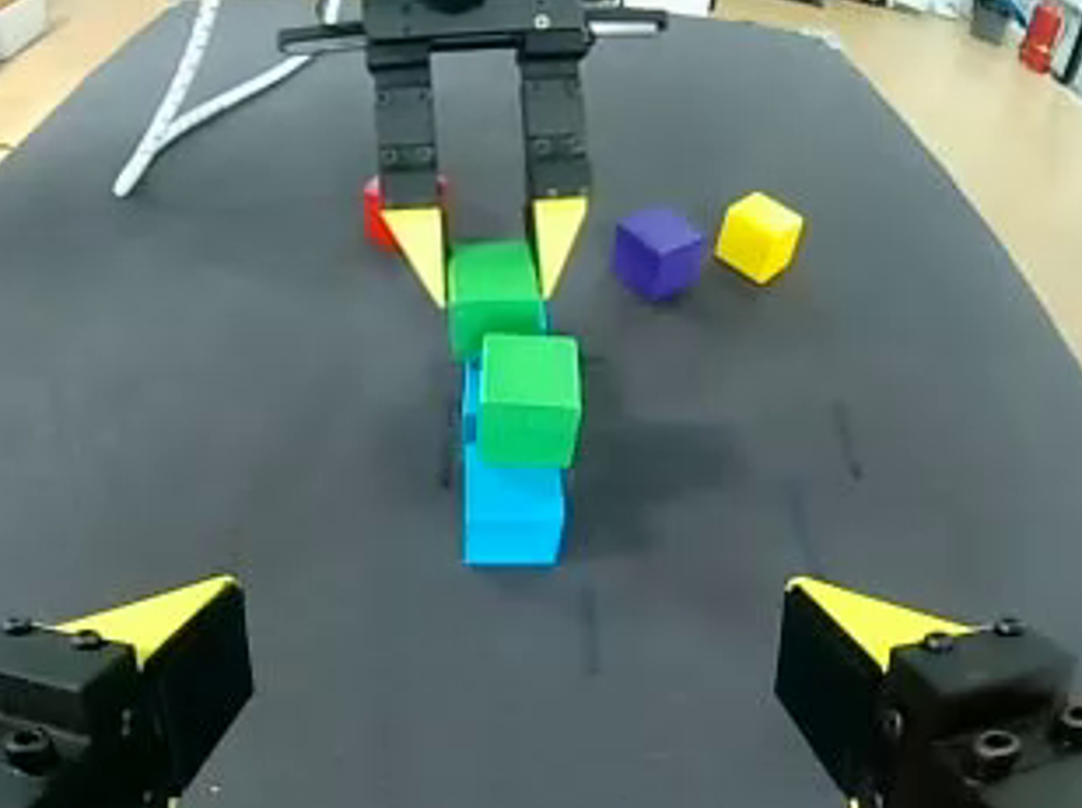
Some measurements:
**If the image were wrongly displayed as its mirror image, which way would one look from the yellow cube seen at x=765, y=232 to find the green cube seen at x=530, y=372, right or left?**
right

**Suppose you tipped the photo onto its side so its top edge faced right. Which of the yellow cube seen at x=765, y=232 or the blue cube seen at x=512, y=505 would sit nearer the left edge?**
the blue cube

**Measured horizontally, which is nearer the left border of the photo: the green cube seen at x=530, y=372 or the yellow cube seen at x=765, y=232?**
the green cube

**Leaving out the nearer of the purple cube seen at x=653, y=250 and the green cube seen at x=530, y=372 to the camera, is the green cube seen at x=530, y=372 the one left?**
no

